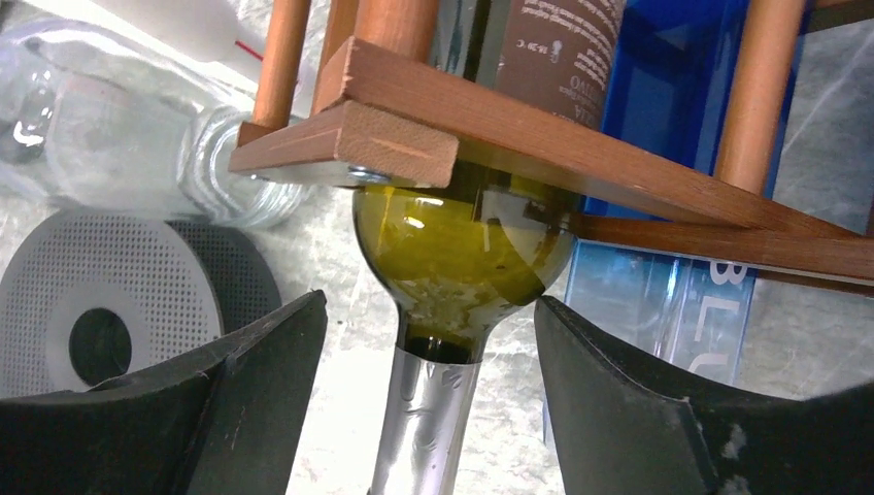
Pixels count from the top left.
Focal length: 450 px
Q1. Suppose two copies of the grey perforated disc located at column 107, row 262 slid sideways at the same speed in opposite directions. Which way, left or right, is the one that exits the photo first going?
A1. Left.

Q2. Camera's-eye view: which sideways move, left or right, would carry the gripper clear of the grey perforated disc located at column 107, row 262?
A2. Right.

